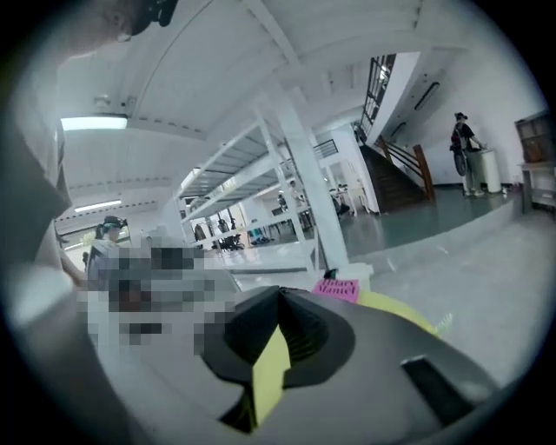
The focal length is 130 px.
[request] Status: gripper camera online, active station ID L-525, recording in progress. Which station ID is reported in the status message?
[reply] The station ID is L-525.
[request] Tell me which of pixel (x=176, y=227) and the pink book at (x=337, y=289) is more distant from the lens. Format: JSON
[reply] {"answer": "pixel (x=176, y=227)"}
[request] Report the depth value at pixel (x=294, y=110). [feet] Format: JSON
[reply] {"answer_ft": 4}
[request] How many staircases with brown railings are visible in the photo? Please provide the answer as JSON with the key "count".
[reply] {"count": 1}
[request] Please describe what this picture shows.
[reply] The picture is a wide-angle view past a dark gripper over a grey surface with a pink item bearing lettering, in a large white-walled indoor space with people and a staircase in the background.
